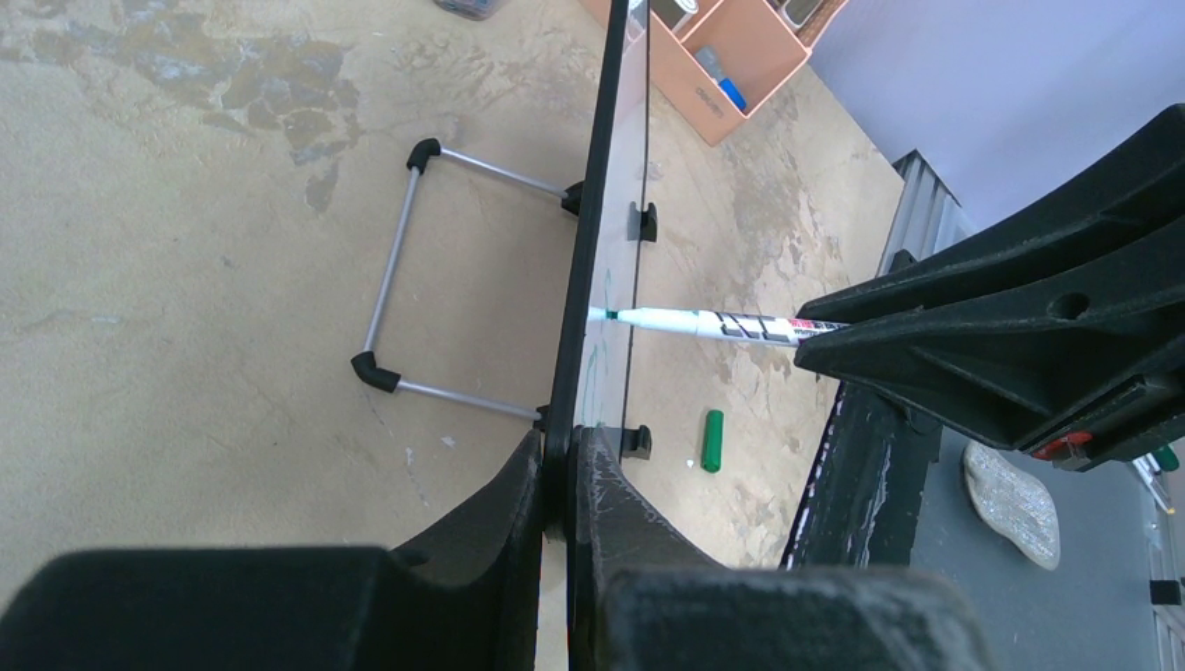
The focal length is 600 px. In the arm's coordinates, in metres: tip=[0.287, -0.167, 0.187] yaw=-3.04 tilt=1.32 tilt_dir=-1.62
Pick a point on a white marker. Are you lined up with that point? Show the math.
White marker: at (783, 332)
Going straight down, the gripper lands at: (398, 530)
Gap right in the image ≈ 0.088 m
Gap up in the image ≈ 0.054 m
Image right, in the arm's axes = (cos(yaw), sin(yaw)) = (cos(-3.04), sin(-3.04)) = (-0.995, -0.101)
Image up, in the arm's axes = (-sin(yaw), cos(yaw)) = (0.101, -0.995)
Move = gap right × image right + gap up × image up = 0.088 × (-0.995, -0.101) + 0.054 × (0.101, -0.995) = (-0.082, -0.063) m
Target = tip + move = (0.287, -0.167) + (-0.082, -0.063) = (0.205, -0.230) m
Distance to move = √((-0.082)² + (-0.063)²) = 0.103 m
Lined up (within 0.02 m)? 0.103 ≥ 0.02, so no
